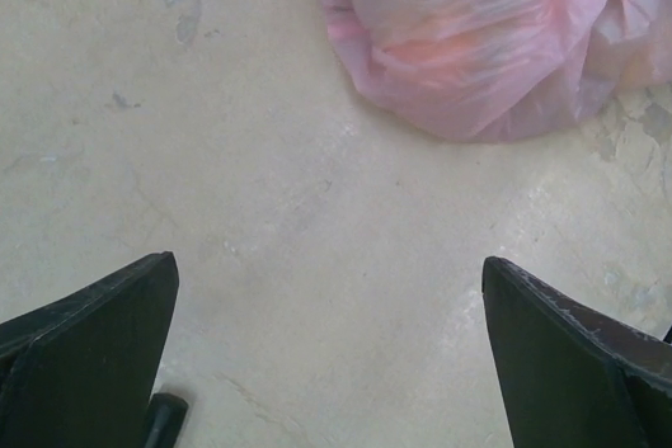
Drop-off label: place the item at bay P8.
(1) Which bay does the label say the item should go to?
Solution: Bay P8
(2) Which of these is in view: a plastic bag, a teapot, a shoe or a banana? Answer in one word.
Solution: Bag
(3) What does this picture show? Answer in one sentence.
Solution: A pinkish translucent plastic bag lies on a worn, pale floor, with two dark gripper fingers reaching in from the bottom corners.
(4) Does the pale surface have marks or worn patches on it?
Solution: Yes, it does.
(5) how much left or right till im lined up with the bag at [496, 10]
In inches, please.
Solution: 3.1 right
(6) Still short of the bag at [496, 10] after the jaws advance 4 inches straight ahead? Answer yes or no.
Solution: yes
